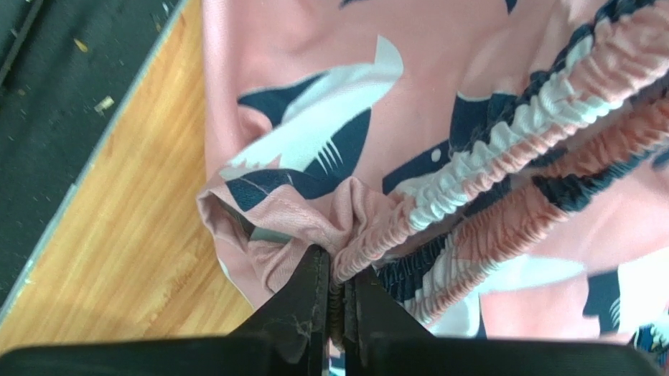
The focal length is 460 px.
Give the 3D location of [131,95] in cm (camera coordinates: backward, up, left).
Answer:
(-17.8, 3.5, 7.7)

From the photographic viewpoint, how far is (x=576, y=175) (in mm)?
111

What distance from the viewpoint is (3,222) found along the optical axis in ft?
0.62

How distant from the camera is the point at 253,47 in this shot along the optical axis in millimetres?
179

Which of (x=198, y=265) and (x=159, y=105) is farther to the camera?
(x=198, y=265)

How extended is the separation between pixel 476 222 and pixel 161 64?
12.8 centimetres

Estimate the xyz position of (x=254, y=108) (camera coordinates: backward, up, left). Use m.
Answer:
(-0.181, 0.030, 0.031)

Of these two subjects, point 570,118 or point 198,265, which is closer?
point 570,118

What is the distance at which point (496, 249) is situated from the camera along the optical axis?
0.12m

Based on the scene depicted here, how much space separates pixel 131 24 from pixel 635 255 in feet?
0.74

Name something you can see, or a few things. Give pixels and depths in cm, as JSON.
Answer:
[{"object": "shorts", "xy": [320, 59], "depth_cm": 18.4}]

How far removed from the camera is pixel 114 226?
199 mm

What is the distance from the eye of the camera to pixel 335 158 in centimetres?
17.8

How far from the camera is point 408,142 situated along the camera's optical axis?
0.603ft

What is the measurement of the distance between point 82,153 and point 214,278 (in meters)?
0.08

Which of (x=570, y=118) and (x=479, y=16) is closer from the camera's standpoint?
(x=570, y=118)

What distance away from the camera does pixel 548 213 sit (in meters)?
0.11

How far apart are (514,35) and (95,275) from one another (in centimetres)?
20.4
